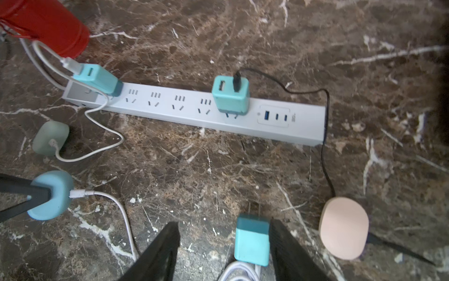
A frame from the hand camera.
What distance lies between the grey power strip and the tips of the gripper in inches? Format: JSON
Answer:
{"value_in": 6.1}
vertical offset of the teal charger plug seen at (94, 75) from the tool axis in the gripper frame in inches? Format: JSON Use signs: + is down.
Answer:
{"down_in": -2.6}
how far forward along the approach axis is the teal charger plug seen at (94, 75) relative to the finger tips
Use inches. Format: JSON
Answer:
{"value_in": 6.6}
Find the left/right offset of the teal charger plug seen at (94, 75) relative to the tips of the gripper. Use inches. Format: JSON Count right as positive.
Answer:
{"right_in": -7.2}
